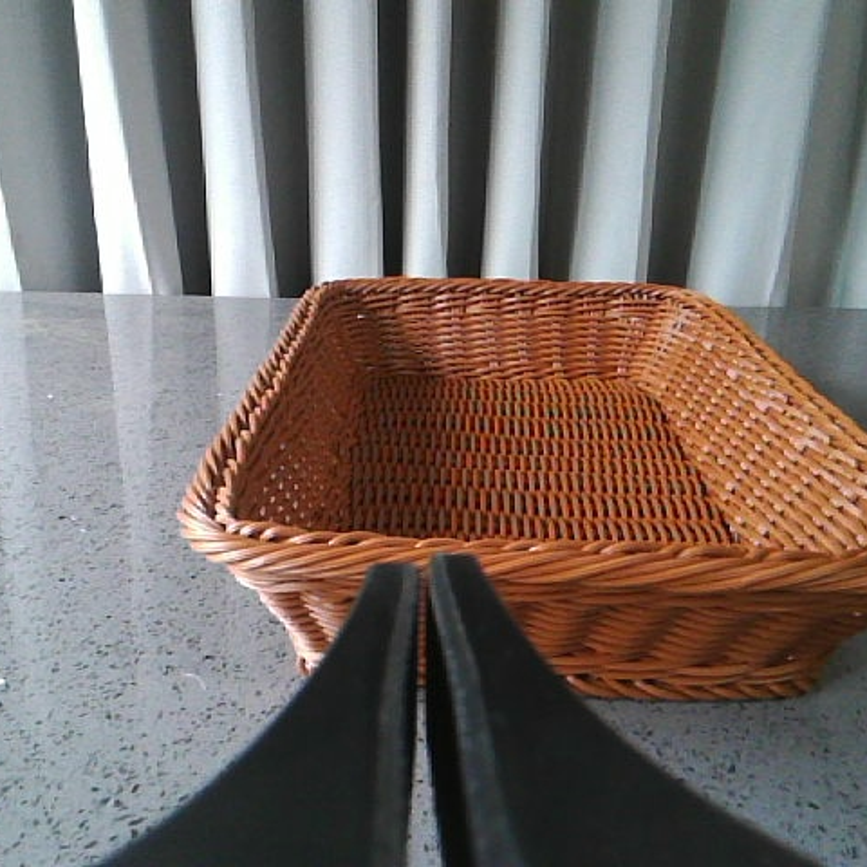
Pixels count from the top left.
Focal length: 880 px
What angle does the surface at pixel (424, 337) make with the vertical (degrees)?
16
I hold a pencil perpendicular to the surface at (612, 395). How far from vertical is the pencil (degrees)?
1
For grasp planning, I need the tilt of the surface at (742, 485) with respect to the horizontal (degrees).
63
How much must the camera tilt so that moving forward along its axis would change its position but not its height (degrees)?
23
